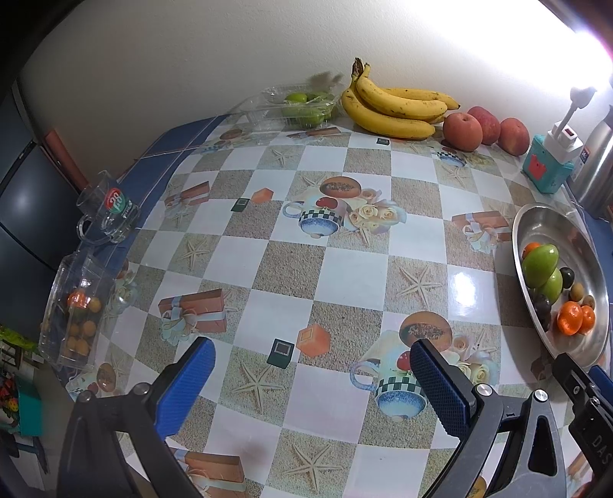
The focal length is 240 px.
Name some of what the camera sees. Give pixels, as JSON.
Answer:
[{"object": "bowl", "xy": [544, 218]}, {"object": "glass mug", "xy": [109, 211]}]

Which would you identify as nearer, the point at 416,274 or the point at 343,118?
the point at 416,274

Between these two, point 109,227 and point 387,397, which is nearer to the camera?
point 387,397

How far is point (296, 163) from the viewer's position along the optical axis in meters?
0.326

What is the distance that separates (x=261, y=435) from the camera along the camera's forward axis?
0.168 m

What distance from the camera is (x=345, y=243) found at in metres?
0.251

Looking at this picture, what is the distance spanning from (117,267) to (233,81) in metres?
0.486

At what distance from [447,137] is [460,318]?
0.309 metres

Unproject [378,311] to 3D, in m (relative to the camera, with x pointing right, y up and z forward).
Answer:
(0.063, -0.039, 0.210)

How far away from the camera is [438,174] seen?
279 millimetres

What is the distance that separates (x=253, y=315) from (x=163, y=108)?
27.48 inches

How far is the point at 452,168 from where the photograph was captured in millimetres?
284

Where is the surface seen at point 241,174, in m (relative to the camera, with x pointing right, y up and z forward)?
(-0.107, 0.148, 0.333)

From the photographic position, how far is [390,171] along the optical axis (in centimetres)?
29.1

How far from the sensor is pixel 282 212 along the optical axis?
284mm

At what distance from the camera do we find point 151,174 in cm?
41.2

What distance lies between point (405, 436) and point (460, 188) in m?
0.305

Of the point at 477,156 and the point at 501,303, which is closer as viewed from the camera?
the point at 501,303
